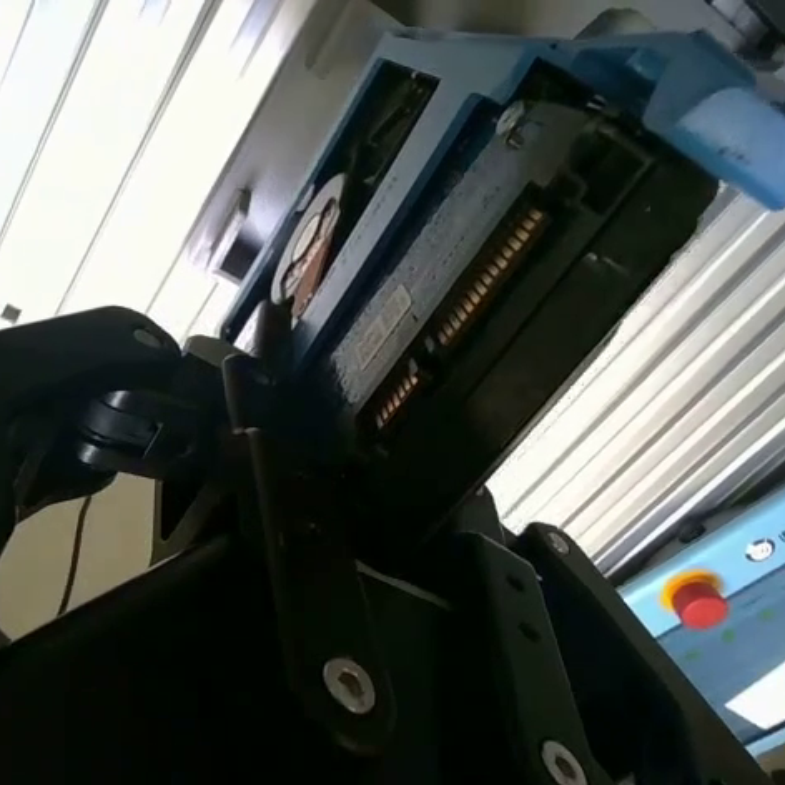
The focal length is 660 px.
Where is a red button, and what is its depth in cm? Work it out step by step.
Position in the image: (701, 607)
Opposite edges: (685, 585), (713, 624)
Size in the image = sqrt((713 - 685)^2 + (624 - 585)^2) = 48 px
Physical size ≈ 2.8 cm
Distance = focal length * physical size / size in the image = 660 * 2.8 / 48 = 38.5 cm
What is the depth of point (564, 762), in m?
0.069
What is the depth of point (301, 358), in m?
0.131
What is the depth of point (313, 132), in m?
0.303
